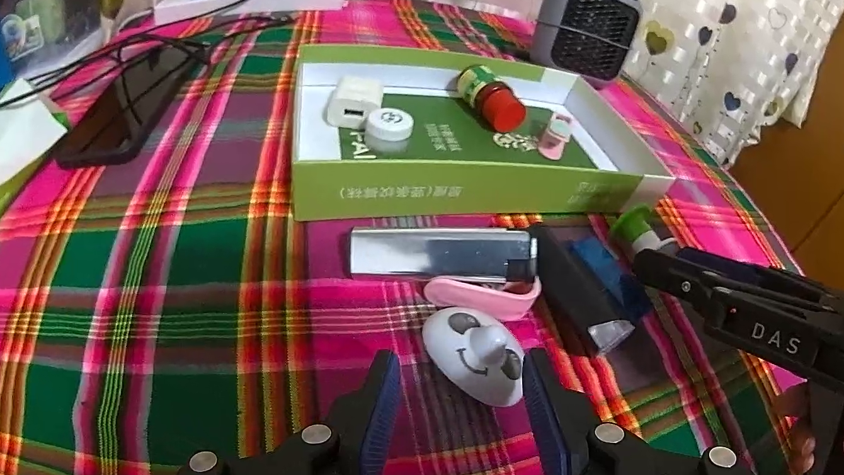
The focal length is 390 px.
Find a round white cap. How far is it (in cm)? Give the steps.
Location: (390, 125)
Opposite edges: (364, 124), (414, 124)
Size in pixels = 414 − 364 = 50 px
Physical size ≈ 2.8 cm
Distance = focal length × physical size / size in pixels = 390 × 2.8 / 50 = 21.8 cm
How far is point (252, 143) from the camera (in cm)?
20.0
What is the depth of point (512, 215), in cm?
21.6
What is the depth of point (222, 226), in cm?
16.0
